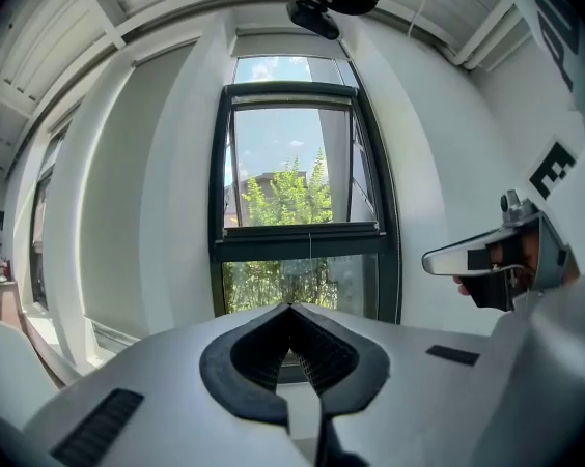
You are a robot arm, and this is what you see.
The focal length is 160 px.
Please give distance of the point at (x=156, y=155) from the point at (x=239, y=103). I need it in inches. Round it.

25

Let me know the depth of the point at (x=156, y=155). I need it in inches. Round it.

12

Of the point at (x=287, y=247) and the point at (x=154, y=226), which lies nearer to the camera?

point at (x=154, y=226)

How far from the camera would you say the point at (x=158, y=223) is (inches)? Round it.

12

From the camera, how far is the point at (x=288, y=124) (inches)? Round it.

31

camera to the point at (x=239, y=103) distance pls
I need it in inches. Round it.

26

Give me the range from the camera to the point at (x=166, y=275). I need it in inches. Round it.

11

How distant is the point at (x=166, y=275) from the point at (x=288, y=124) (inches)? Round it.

36

